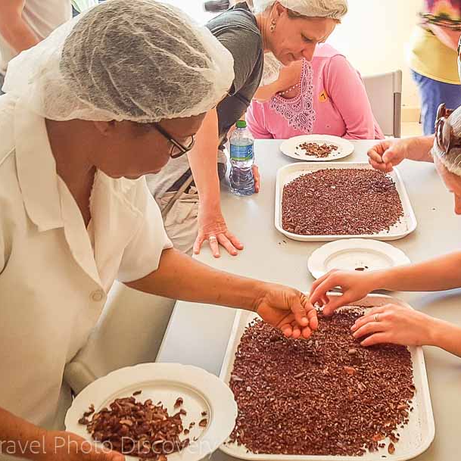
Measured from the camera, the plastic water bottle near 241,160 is 224.5 cm away.
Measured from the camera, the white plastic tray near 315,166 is 238.5 cm away.
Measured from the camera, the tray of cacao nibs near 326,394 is 156.9 cm away.
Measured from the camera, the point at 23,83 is 143.9 cm away.
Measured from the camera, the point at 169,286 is 172.5 cm away.
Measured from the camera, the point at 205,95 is 146.3 cm away.
